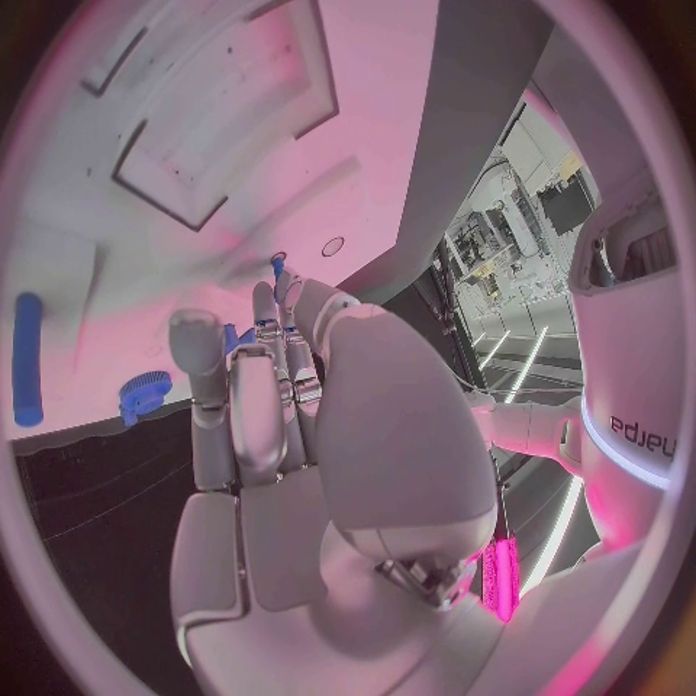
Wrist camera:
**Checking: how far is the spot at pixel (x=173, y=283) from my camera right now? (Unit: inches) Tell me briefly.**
Around 3.5 inches.

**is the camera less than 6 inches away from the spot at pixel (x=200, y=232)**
yes

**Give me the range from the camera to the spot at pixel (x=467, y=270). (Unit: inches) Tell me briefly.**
101.8 inches or so.

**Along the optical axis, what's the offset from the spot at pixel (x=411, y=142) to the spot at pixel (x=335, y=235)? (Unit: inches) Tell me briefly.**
The spot at pixel (x=335, y=235) is farther by 2.1 inches.

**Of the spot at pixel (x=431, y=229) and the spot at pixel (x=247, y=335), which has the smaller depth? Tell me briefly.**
Closer: the spot at pixel (x=247, y=335)

